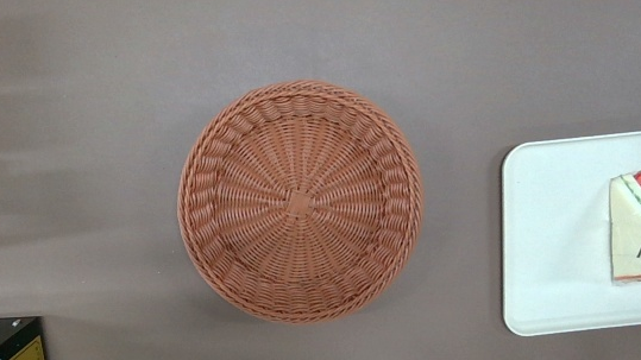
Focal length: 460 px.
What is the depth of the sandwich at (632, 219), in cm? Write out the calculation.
Real span ≈ 15.2 cm
Opposite edges: (632, 171), (632, 282)
Span in pixels = 282 − 171 = 111 px
Distance = focal length × real span / span in pixels = 460 × 15.2 / 111 = 63.0 cm
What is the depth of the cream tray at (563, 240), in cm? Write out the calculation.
Real span ≈ 26.3 cm
Opposite edges: (579, 140), (581, 330)
Span in pixels = √((581 − 579)² + (330 − 140)²) = 190 px
Distance = focal length × real span / span in pixels = 460 × 26.3 / 190 = 63.7 cm
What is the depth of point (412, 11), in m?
0.563
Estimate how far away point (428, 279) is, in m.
0.628
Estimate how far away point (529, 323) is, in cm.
64.0
